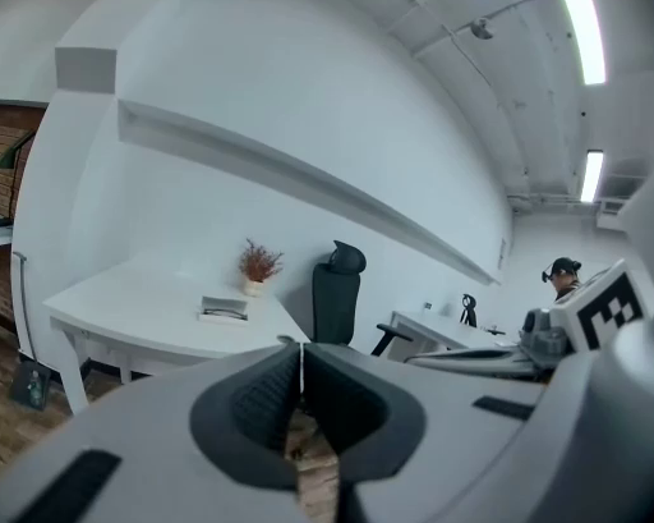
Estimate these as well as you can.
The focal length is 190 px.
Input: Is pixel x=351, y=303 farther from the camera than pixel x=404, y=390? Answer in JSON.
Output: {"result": true}
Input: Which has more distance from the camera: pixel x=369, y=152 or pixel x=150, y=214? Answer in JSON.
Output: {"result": "pixel x=369, y=152"}
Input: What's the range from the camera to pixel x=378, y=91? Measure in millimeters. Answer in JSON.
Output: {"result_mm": 1044}
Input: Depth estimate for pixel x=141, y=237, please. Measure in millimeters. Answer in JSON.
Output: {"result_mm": 671}
